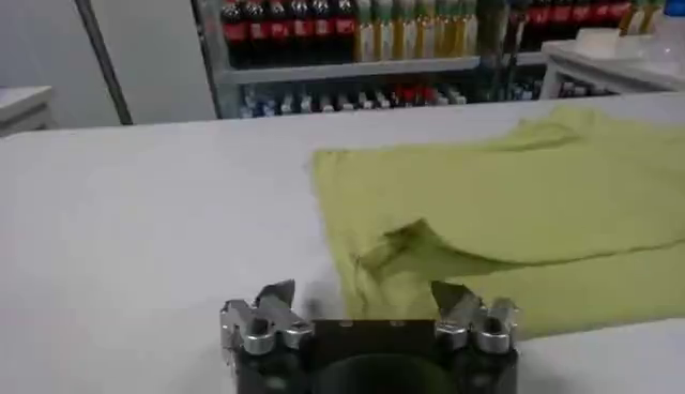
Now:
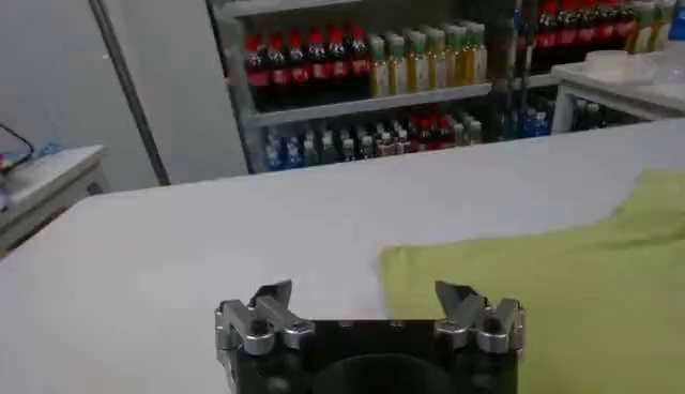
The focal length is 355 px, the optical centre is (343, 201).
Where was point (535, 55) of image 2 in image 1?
[526, 32]
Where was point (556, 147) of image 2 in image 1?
[540, 111]
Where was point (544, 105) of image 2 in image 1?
[530, 85]
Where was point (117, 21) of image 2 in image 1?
out of view
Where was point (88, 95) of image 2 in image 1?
[48, 39]
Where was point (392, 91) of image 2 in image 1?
[377, 57]
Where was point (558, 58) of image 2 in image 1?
[549, 35]
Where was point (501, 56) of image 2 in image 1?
[492, 29]
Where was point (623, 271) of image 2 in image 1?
[604, 230]
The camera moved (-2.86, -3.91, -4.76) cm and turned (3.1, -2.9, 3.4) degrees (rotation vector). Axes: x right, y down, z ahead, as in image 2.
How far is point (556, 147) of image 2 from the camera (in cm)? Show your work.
Same point in image 1: (540, 111)
Lens distortion: small
With the camera's turn undone = (540, 111) rotated by (-3.1, 2.9, -3.4) degrees = (556, 117)
Parallax in y = 117 - 147 = -30 px
Pixels from centre = 117 - 201 = -84 px
Depth = (focal length * move down - pixels from centre * move ahead) / parallax = (355 * (-3.91) - (-84) * (-4.76)) / (-30) = (-1388.05 - 399.84) / (-30) = -1787.89 / (-30) = 59.6 cm
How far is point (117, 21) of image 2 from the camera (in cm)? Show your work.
Same point in image 1: out of view, so can't triangulate
Depth by eye ≈ 162.4 cm
